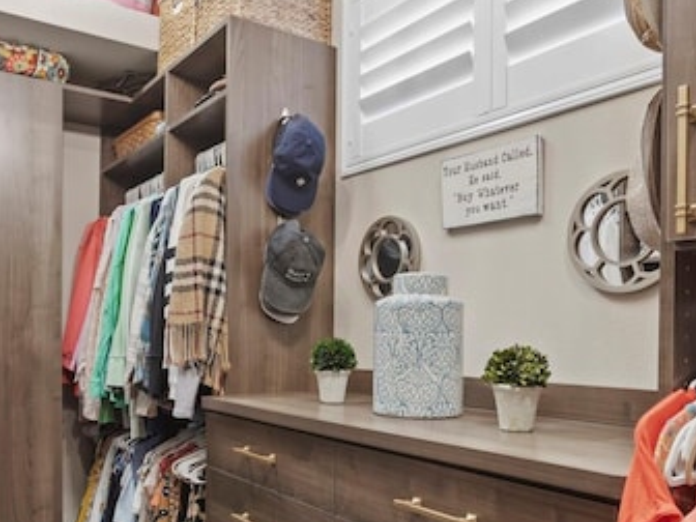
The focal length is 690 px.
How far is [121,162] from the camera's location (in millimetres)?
2821

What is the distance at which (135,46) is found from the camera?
2.64 m

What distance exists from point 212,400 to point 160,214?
688 millimetres

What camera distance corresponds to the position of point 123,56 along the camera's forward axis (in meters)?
2.75

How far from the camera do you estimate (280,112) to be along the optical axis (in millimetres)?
2133

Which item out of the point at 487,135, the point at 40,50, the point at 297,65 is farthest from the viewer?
the point at 40,50

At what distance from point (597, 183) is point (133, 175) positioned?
6.77 ft

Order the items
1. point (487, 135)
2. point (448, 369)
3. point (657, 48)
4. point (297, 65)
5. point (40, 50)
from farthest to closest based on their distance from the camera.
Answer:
point (40, 50) > point (297, 65) > point (487, 135) > point (448, 369) > point (657, 48)

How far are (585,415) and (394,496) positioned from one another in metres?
0.50

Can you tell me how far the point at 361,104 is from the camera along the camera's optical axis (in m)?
2.16

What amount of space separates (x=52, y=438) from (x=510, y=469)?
194cm

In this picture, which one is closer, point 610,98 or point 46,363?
point 610,98

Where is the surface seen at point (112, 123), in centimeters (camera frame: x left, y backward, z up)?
(104, -303, 60)

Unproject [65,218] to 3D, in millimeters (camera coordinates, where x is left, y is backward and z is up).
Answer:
(1247, -2959, 186)

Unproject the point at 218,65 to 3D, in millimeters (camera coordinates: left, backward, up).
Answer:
(441, -2358, 648)

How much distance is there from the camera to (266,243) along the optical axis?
205 centimetres

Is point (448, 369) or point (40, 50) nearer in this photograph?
point (448, 369)

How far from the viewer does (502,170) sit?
1.72 m

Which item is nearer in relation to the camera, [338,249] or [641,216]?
[641,216]

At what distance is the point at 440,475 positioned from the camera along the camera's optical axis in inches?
45.4

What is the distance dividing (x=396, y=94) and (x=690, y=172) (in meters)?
1.18

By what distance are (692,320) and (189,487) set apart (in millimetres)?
1558

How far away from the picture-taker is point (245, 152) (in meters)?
2.04
